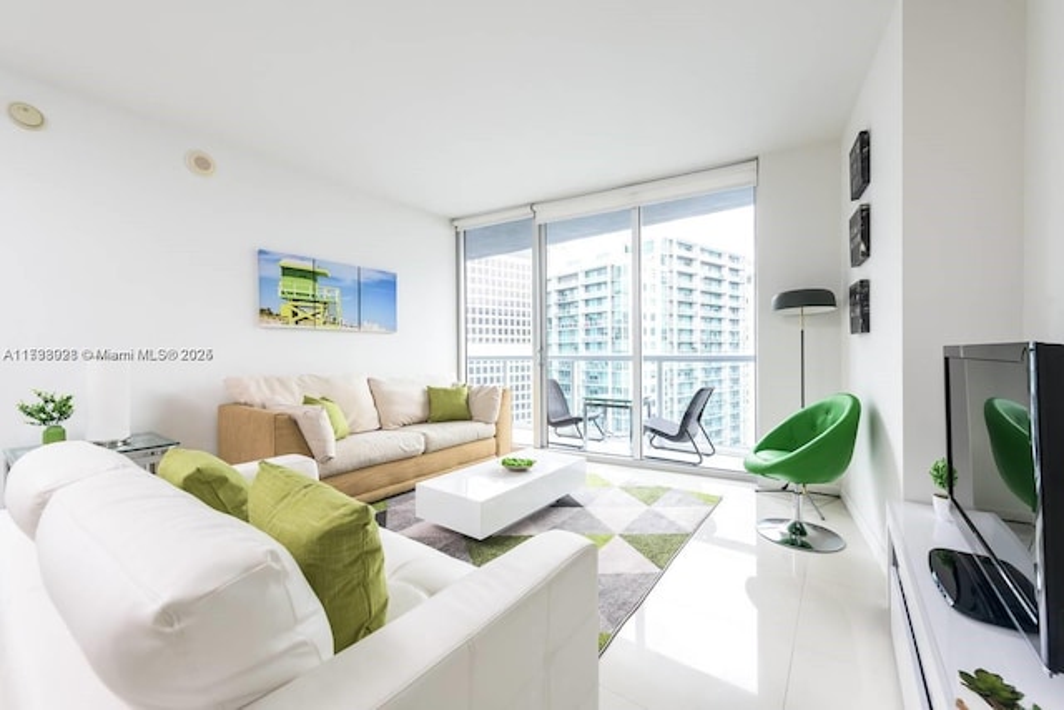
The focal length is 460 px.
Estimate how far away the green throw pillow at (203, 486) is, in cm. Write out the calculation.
Edges: (159, 462), (248, 514)
Real size ≈ 28.5 cm
Size in the image = √((248 - 159)² + (514 - 462)²) = 103 px
Distance from the camera = focal length × real size / size in the image = 460 × 28.5 / 103 = 127.3 cm
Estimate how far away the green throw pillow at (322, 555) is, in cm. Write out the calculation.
Edges: (262, 461), (374, 631)
Real size ≈ 40.1 cm
Size in the image = √((374 - 262)² + (631 - 461)²) = 204 px
Distance from the camera = focal length × real size / size in the image = 460 × 40.1 / 204 = 90.4 cm
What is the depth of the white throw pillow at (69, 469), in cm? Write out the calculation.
Edges: (19, 528), (123, 454)
Real size ≈ 30.0 cm
Size in the image = √((123 - 19)² + (528 - 454)²) = 128 px
Distance from the camera = focal length × real size / size in the image = 460 × 30.0 / 128 = 107.8 cm
